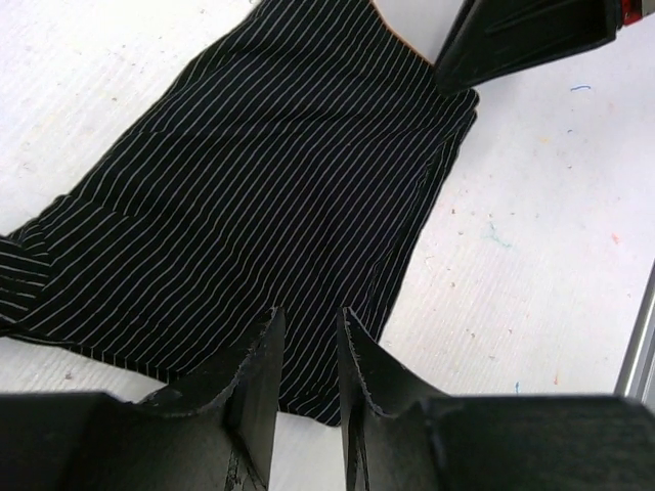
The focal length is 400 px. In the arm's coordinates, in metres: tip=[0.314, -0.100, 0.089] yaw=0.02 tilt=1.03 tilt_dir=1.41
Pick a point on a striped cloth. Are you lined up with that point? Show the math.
Striped cloth: pixel (276, 183)
Where the gripper would land if lowered straight down: (277, 314)
Error right in the picture: about -0.003 m
Error up in the picture: about 0.073 m
Picture right, in the arm's axes = (cos(yaw), sin(yaw)) = (cos(0.02), sin(0.02)) = (1.000, 0.020)
Picture up, in the arm's axes = (-sin(yaw), cos(yaw)) = (-0.020, 1.000)
Move = error right * picture right + error up * picture up = -0.003 * (1.000, 0.020) + 0.073 * (-0.020, 1.000) = (-0.004, 0.073) m
Target = tip + move = (0.314, -0.100) + (-0.004, 0.073) = (0.310, -0.027) m
Distance to move = sqrt((-0.004)^2 + 0.073^2) = 0.073 m
Lined up (within 0.02 m)? 0.073 >= 0.02, so no
